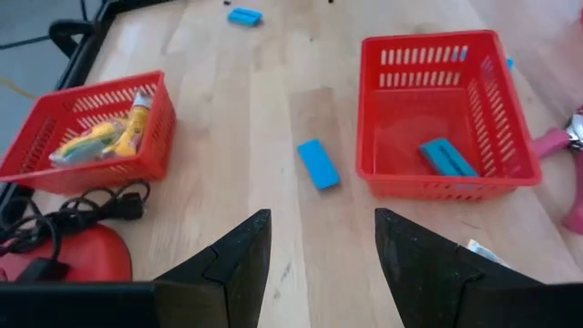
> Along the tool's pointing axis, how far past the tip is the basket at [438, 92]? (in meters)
0.210
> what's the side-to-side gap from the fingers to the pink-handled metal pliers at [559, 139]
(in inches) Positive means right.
7.9
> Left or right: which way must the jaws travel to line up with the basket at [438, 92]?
right
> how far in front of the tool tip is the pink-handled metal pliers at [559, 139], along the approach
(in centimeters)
12.9
